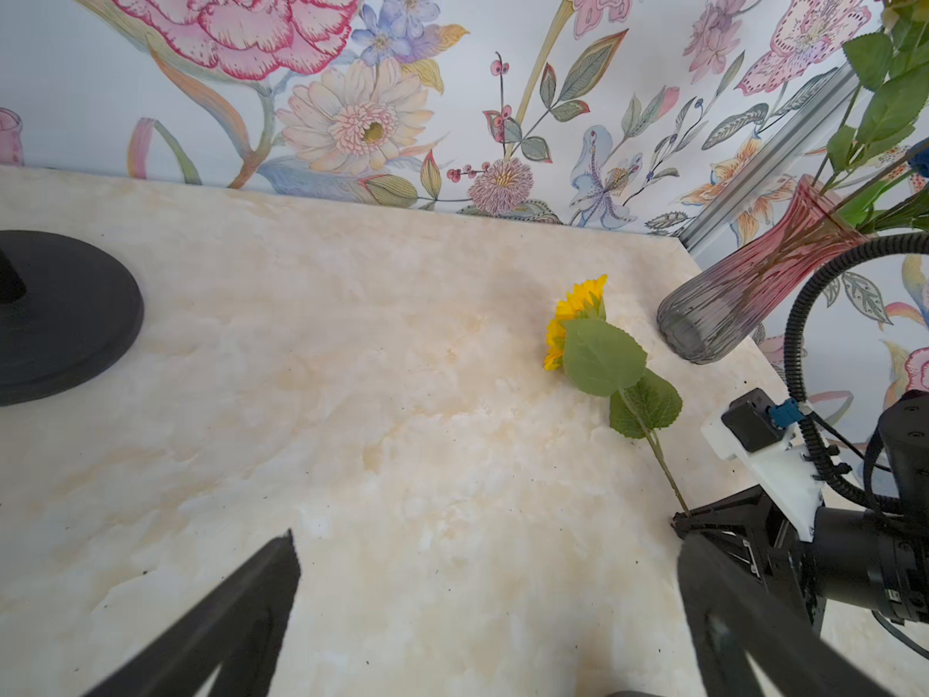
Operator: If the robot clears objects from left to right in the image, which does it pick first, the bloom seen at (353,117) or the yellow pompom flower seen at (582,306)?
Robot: the bloom
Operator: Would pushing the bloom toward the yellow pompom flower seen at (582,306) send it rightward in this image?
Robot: yes
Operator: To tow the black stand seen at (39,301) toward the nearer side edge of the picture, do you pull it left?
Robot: yes
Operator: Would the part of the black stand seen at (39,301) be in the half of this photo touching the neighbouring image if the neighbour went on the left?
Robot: yes
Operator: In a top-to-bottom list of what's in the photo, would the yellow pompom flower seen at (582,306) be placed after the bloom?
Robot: yes
